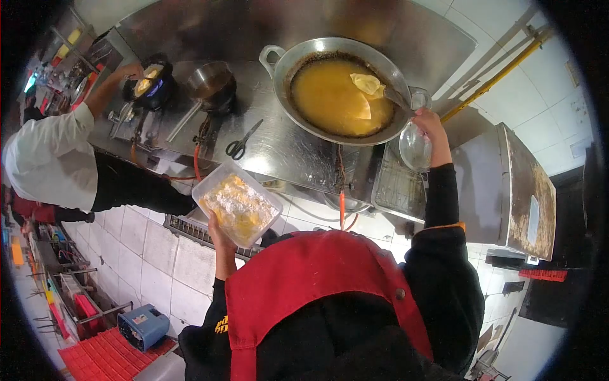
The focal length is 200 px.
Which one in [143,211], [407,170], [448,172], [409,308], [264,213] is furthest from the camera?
[143,211]

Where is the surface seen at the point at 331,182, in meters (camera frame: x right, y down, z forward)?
(0.115, -0.033, 0.721)

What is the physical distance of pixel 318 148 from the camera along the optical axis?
74.4cm

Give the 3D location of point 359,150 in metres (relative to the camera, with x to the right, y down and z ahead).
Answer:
(0.240, -0.165, 0.754)

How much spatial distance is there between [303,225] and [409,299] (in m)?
1.18

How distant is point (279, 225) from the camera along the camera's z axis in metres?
1.34

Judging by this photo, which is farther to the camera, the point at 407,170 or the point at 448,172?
the point at 407,170

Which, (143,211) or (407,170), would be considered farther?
(143,211)

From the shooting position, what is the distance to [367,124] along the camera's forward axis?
0.56 metres

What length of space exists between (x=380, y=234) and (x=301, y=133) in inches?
39.68

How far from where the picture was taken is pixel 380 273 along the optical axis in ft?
0.65

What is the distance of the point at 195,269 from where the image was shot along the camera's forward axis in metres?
1.26

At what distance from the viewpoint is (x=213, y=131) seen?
0.76 meters

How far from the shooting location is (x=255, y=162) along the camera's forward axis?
0.75 meters

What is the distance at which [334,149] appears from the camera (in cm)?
73.0

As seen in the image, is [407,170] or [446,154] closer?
[446,154]

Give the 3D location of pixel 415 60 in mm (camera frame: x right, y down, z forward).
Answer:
(592, -677, 710)

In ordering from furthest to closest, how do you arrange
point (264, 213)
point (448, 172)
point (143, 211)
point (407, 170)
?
point (143, 211), point (407, 170), point (264, 213), point (448, 172)

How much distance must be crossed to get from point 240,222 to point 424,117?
1.816 ft

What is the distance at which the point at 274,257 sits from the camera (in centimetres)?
27.7

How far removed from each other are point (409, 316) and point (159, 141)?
44.13 inches

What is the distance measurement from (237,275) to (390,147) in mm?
731

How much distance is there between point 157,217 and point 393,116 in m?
1.78
